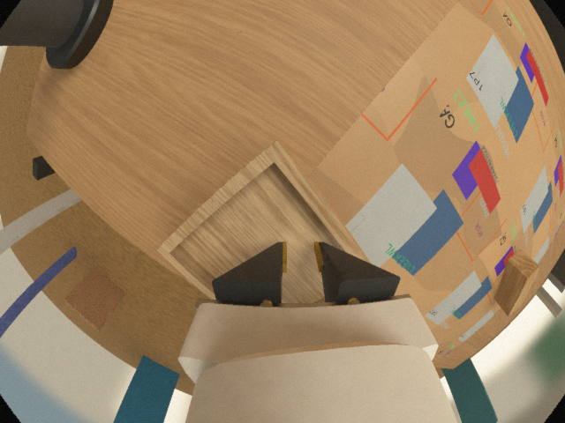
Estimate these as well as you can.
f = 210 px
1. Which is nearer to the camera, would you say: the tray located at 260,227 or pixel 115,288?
The tray located at 260,227.
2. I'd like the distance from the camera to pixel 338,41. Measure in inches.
Approximately 3.6 in.
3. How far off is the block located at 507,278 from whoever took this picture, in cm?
Approximately 15.4 cm.
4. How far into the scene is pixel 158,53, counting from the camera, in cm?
Approximately 9.5 cm.
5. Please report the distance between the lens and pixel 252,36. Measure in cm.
Approximately 9.3 cm.
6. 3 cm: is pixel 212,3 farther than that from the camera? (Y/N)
Y.
